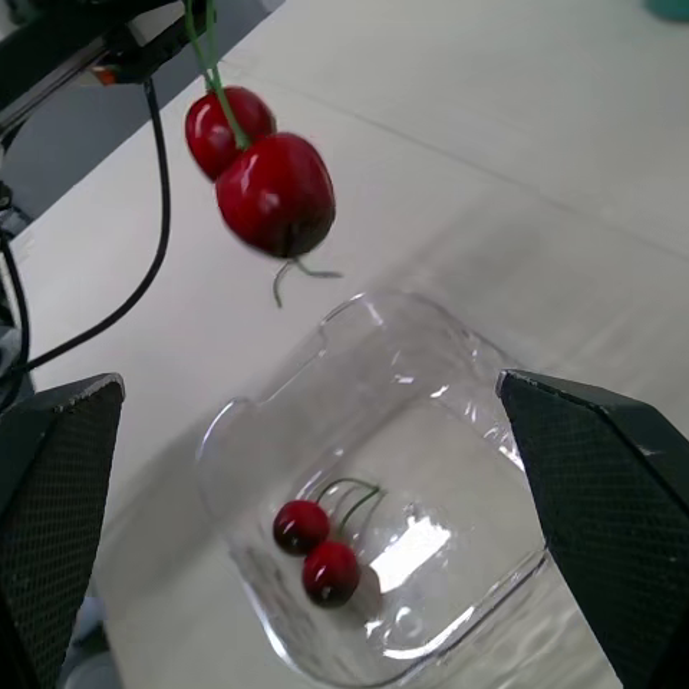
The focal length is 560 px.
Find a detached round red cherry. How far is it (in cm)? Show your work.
Position in the image: (274, 194)
Edge pixels: (240, 156), (323, 239)
Size in pixels = √((323 - 240)² + (239 - 156)²) = 117 px
True size ≈ 3.0 cm
Depth = focal length · true size / size in pixels = 560 · 3.0 / 117 = 14.4 cm
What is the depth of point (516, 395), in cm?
9.8
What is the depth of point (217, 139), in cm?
15.7
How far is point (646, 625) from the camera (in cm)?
6.5
